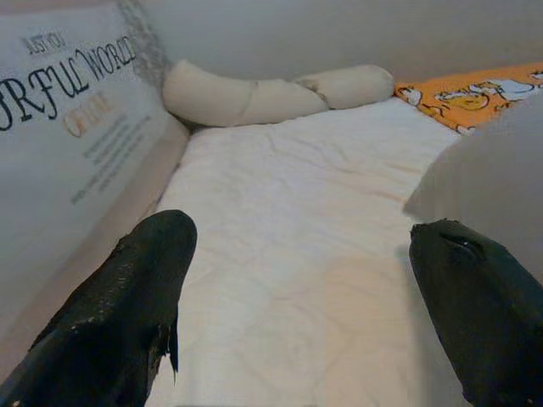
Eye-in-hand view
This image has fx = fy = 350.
Q: Distance of the surface at (x=472, y=362) from the lens?
A: The estimated depth of the surface at (x=472, y=362) from the camera is 7.2 centimetres.
Q: Depth check: is the surface at (x=324, y=235) in front of the surface at (x=61, y=224) from the camera's point of view? (Y/N)
A: N
Q: What's the depth of the surface at (x=481, y=251) in this frame?
A: The z-distance from the camera to the surface at (x=481, y=251) is 7.6 centimetres.
Q: which is deeper the surface at (x=348, y=141) or the surface at (x=159, y=239)
A: In this photo, of the surface at (x=348, y=141) and the surface at (x=159, y=239), the more distant one is the surface at (x=348, y=141).
